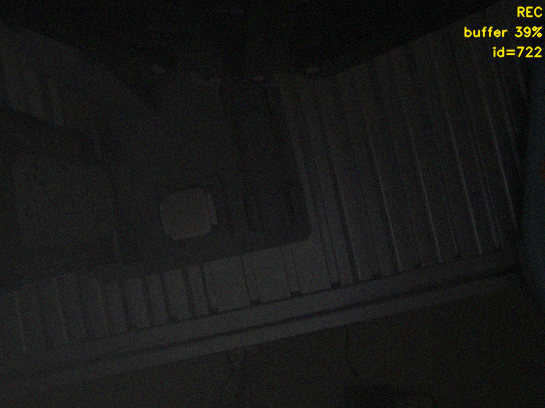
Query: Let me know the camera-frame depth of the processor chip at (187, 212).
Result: approximately 11.8 in
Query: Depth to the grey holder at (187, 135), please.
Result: approximately 12.4 in
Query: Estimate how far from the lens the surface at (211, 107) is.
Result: approximately 12.4 in
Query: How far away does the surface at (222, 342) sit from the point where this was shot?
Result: approximately 12.4 in
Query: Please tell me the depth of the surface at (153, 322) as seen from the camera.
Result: approximately 12.5 in
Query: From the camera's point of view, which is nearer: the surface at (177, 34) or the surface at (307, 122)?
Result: the surface at (177, 34)
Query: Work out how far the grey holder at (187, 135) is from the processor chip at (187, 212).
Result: approximately 2.9 in
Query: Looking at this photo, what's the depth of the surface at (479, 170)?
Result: approximately 12.7 in
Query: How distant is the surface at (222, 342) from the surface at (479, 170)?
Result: approximately 11.7 in
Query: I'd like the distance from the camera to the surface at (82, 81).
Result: approximately 8.1 in
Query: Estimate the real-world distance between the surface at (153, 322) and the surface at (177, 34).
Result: approximately 11.8 in
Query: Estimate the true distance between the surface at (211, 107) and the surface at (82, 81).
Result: approximately 5.0 in
